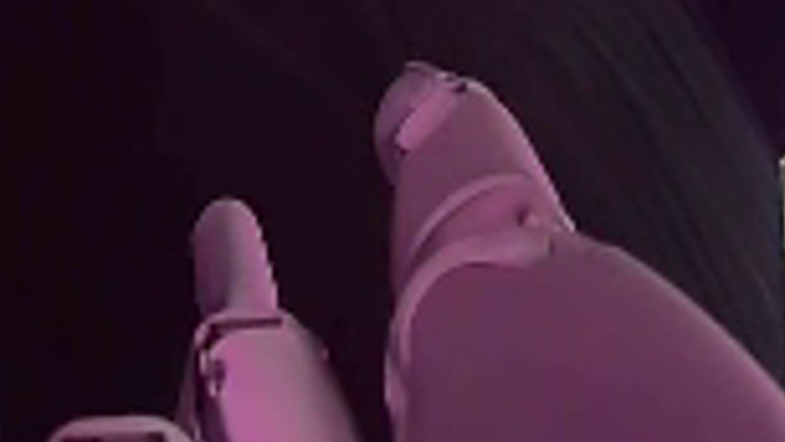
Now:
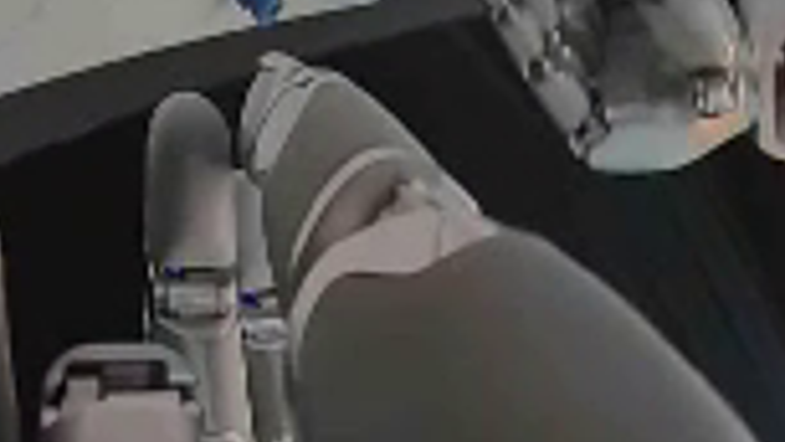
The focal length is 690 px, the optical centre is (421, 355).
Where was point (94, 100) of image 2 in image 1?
out of view
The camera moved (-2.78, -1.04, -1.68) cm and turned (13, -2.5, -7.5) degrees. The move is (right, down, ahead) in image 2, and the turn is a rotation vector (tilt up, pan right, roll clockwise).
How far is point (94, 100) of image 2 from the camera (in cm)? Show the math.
In image 1: out of view, so can't triangulate
Depth ≈ 31.5 cm
